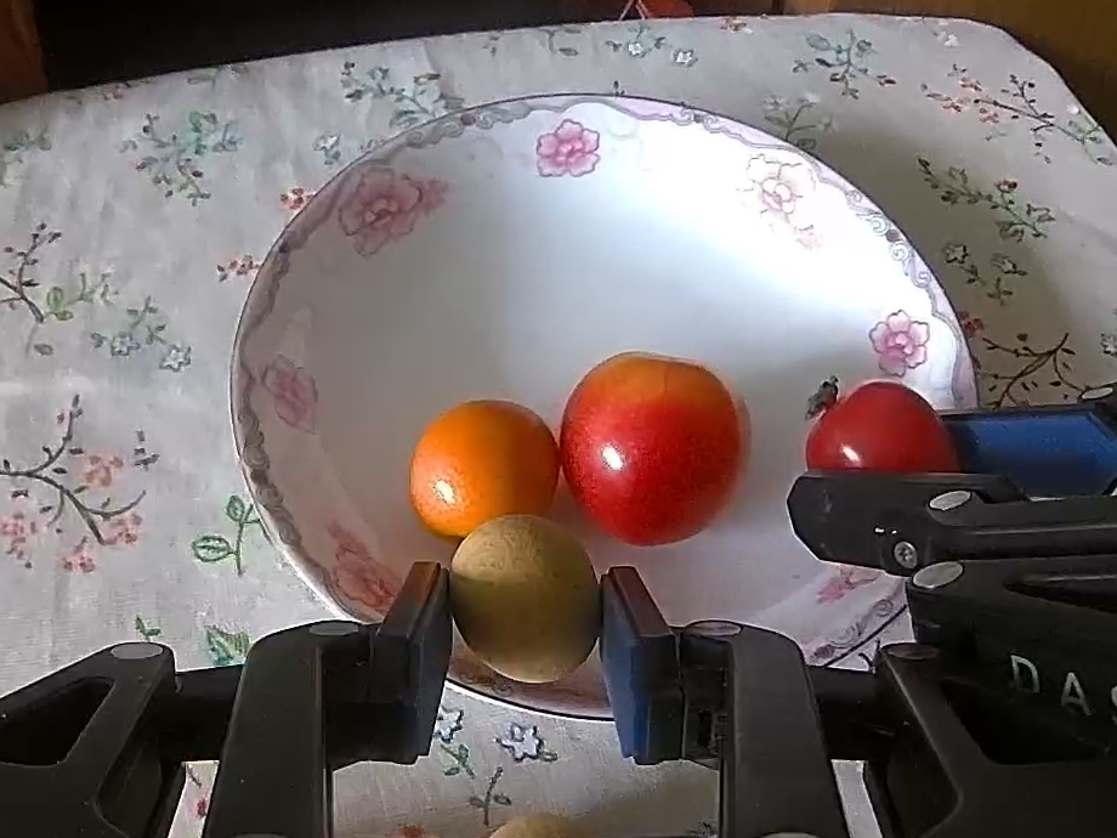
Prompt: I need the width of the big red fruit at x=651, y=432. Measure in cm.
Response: 4.1 cm.

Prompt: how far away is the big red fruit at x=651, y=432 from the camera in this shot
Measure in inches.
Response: 7.4 in.

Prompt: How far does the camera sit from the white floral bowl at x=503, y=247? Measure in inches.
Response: 10.3 in.

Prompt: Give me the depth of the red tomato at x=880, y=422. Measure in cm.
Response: 17.3 cm.

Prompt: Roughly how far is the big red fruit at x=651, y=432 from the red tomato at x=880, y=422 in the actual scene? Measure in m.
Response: 0.048 m.

